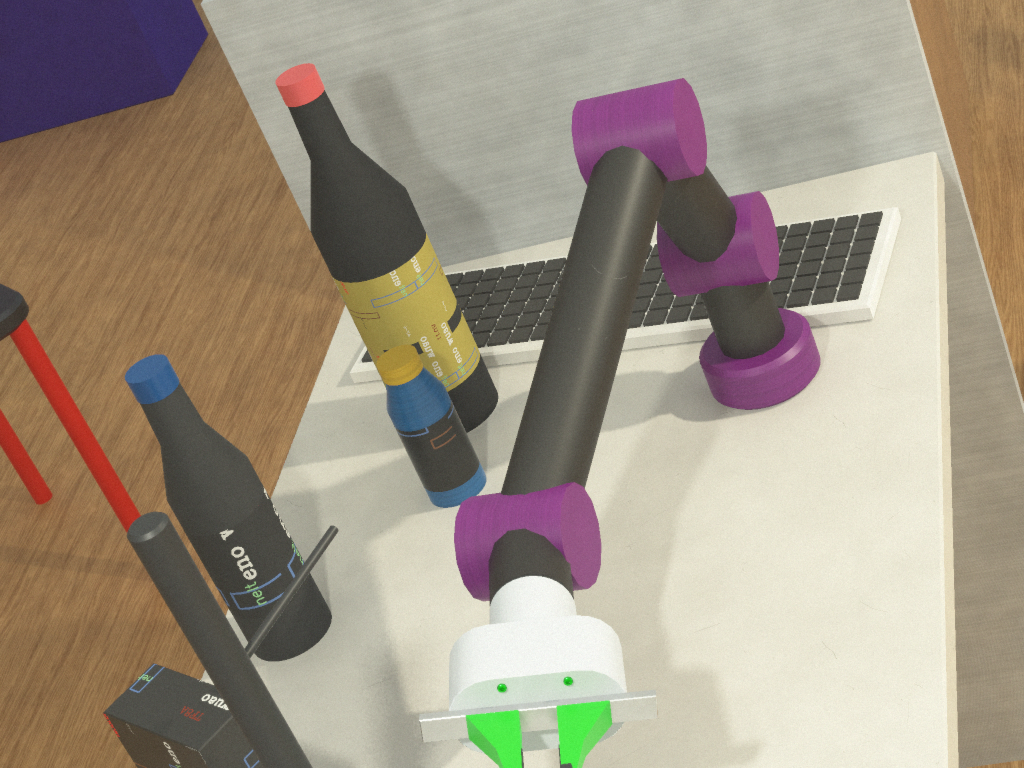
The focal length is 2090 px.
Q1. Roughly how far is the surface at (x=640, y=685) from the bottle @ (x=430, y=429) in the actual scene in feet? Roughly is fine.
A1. 1

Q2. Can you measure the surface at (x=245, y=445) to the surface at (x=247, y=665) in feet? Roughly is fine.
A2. 7

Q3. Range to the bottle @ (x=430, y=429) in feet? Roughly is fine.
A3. 5

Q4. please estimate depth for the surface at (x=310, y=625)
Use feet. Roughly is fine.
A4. 5

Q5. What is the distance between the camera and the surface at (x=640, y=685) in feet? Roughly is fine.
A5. 4

